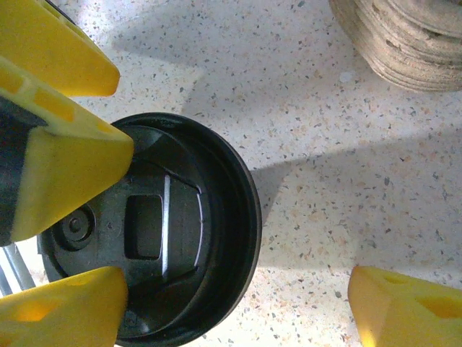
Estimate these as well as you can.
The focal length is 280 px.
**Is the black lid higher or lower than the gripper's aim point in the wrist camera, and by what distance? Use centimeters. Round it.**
It's 2 cm up.

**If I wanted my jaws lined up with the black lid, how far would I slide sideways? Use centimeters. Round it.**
From here, 2 cm to the left.

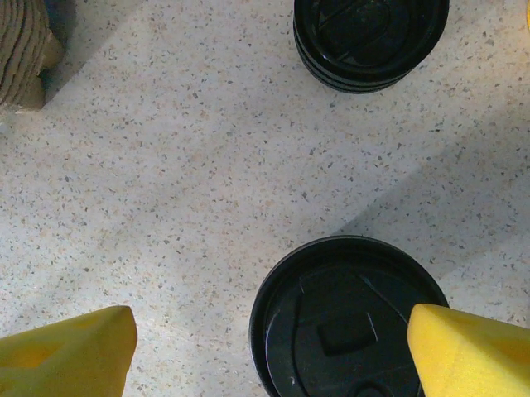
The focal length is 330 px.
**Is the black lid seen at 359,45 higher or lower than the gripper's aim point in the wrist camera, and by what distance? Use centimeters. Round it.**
It's 7 cm up.

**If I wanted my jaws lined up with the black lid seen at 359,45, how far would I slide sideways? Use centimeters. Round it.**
From here, 6 cm to the right.

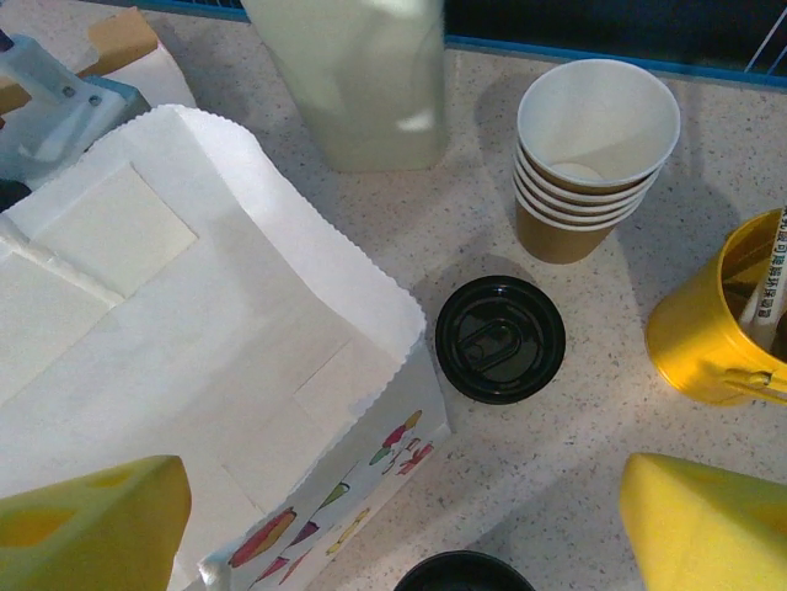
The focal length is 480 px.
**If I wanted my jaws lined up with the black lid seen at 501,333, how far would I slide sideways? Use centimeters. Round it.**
From here, 7 cm to the right.

